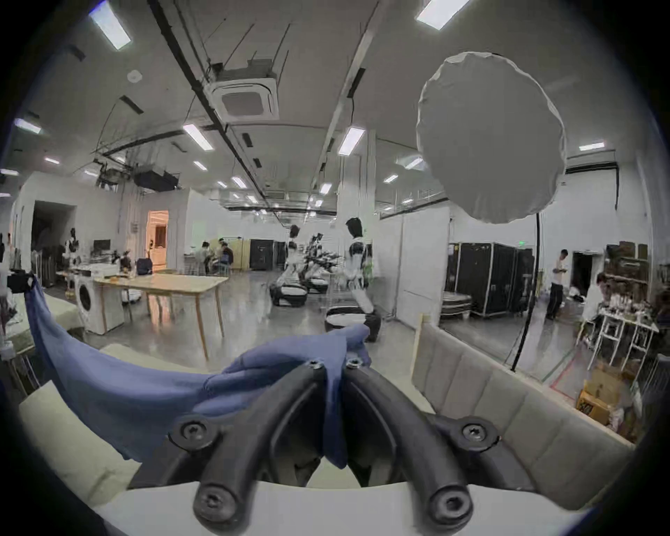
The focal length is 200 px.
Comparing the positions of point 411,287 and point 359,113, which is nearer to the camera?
point 411,287

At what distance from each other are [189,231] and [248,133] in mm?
3960

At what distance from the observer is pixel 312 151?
672.5cm

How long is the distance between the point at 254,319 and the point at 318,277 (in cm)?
237.2

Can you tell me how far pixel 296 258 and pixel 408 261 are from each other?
6.521ft

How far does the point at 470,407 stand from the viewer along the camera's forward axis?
476 mm

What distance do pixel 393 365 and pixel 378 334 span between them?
0.815 meters

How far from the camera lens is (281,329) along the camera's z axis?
267.9 centimetres

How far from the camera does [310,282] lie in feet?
15.310

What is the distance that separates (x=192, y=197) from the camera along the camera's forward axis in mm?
5538

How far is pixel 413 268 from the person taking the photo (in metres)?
2.837

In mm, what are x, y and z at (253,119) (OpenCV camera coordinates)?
(-1352, -2462, 2483)

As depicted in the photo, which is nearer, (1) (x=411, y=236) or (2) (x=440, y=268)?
(2) (x=440, y=268)

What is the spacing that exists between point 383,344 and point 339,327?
2.045ft

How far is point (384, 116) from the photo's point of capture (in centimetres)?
447.0

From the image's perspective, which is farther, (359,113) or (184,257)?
(184,257)

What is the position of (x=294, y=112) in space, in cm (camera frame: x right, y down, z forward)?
(-116.6, -446.4, 446.2)

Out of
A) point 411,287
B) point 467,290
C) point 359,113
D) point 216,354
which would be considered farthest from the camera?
point 359,113

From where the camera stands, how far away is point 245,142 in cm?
583.1

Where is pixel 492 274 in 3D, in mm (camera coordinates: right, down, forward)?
(2895, 108, 2893)

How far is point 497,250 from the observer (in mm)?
2870

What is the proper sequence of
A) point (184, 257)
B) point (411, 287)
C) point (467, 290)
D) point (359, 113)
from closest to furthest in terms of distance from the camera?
point (411, 287) < point (467, 290) < point (359, 113) < point (184, 257)

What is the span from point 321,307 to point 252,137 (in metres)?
6.274
